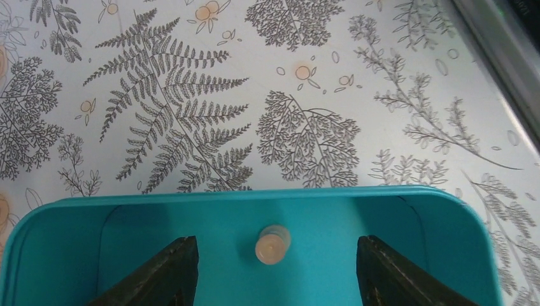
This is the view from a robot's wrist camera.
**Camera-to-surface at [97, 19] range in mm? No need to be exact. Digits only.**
194

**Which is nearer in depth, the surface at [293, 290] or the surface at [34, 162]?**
surface at [293, 290]

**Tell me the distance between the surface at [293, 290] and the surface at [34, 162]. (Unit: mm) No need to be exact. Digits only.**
184

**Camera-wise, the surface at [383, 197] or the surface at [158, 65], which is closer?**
surface at [383, 197]

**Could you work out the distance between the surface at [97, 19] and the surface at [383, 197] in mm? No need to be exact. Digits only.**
225

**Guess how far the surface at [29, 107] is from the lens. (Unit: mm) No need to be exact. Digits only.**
186

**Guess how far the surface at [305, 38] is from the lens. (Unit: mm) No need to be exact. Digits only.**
177

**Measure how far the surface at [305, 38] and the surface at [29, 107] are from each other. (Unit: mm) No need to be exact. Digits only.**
192

